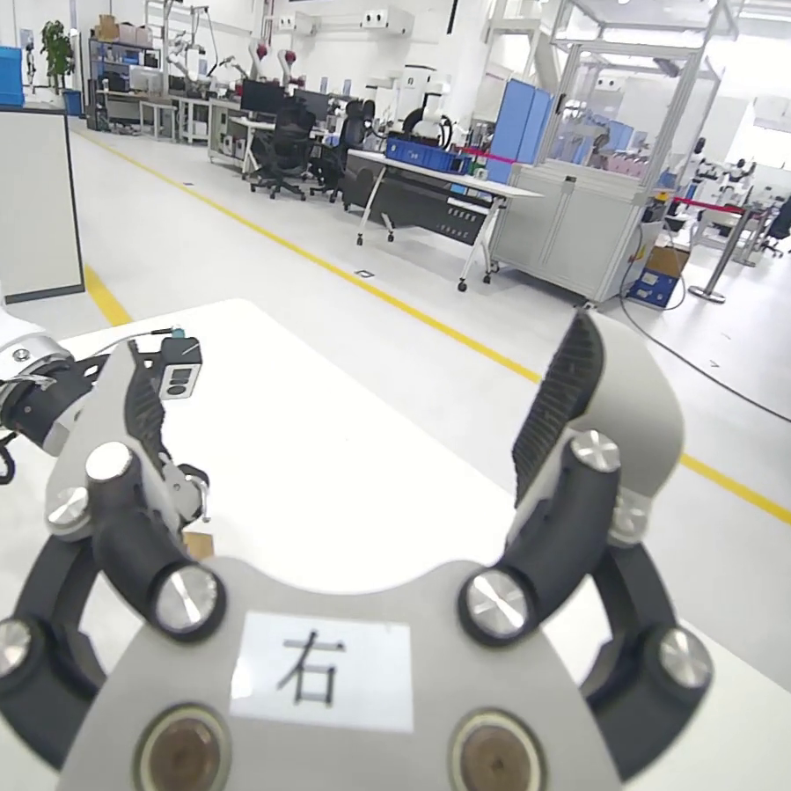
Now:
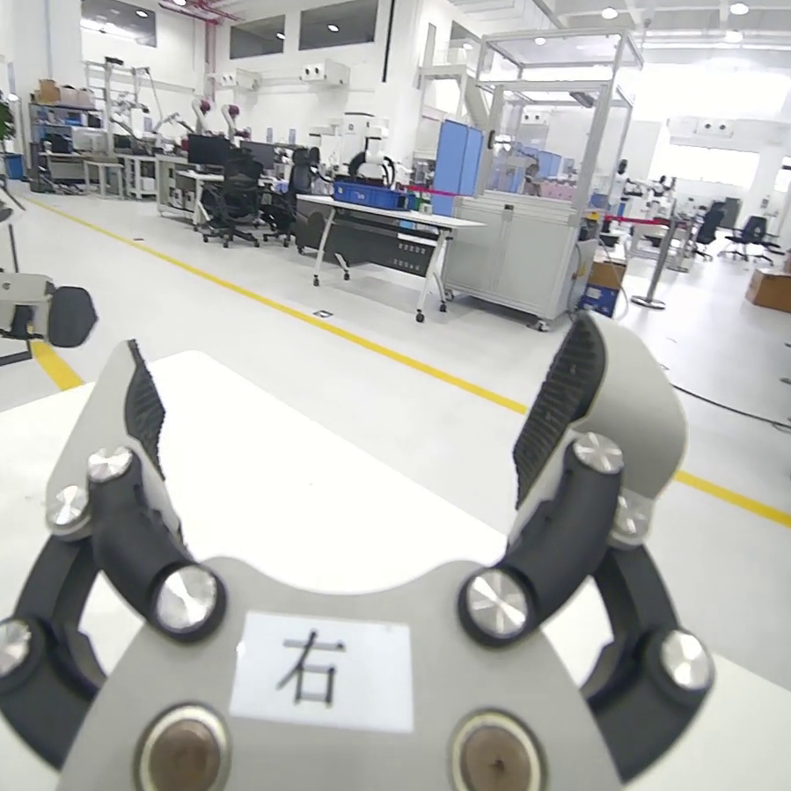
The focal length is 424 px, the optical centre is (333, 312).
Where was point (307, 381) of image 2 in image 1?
[342, 340]
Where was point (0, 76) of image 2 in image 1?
[62, 9]
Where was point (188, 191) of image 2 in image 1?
[239, 138]
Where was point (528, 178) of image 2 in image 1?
[595, 149]
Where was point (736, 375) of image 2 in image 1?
[789, 380]
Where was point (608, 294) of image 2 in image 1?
[665, 281]
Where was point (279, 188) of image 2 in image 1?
[330, 141]
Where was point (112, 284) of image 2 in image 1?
[161, 227]
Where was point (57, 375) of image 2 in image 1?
[108, 310]
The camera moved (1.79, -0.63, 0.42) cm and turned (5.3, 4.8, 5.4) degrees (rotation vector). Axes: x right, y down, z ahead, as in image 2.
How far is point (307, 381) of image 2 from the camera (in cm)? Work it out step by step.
In image 1: (342, 340)
Lens distortion: small
Without the rotation = (342, 340) rotated by (-5.3, -4.8, -5.4) degrees = (311, 380)
Parallax in x = 311 - 307 = 4 px, too small to triangulate
Depth by eye: about 223.8 cm
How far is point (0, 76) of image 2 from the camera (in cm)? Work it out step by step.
In image 1: (62, 9)
Lens distortion: too large to triangulate
Depth by eye: about 560.7 cm
